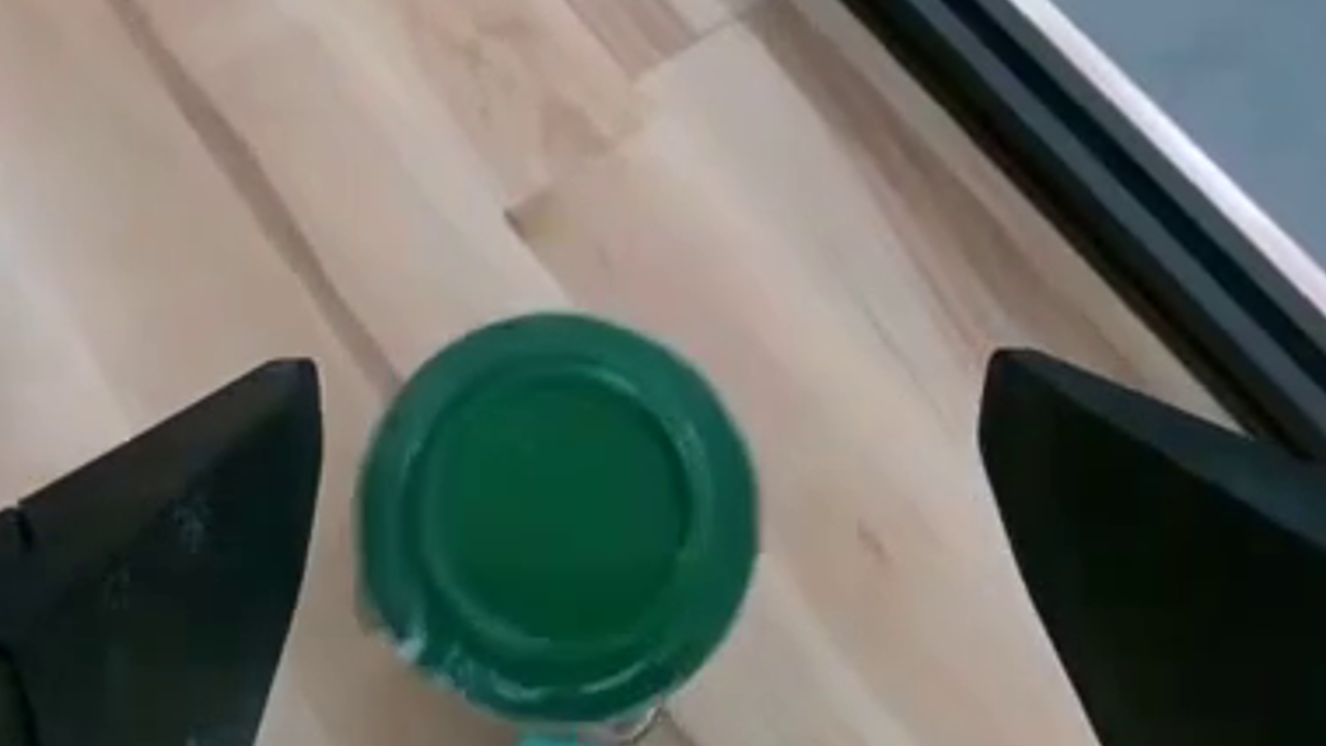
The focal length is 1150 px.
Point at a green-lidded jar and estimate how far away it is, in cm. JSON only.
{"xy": [561, 520], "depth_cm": 12.3}
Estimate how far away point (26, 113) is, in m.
0.258
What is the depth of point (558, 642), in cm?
11.9
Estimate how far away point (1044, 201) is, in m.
0.251
